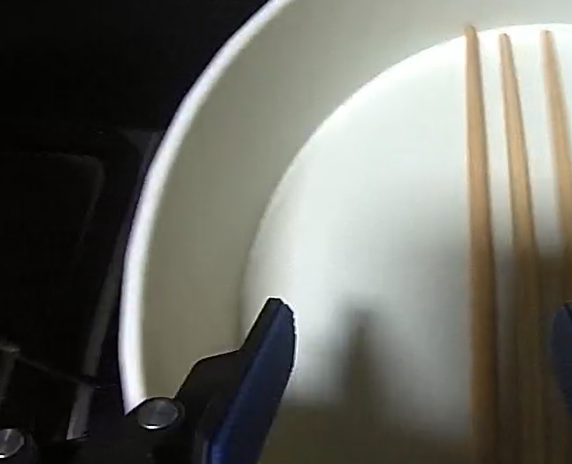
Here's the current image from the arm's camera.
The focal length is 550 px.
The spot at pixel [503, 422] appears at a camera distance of 14 centimetres.
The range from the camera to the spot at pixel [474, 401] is 15 centimetres.
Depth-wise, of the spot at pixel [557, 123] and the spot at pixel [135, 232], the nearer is the spot at pixel [135, 232].
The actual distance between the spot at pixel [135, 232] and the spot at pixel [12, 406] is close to 9 centimetres.
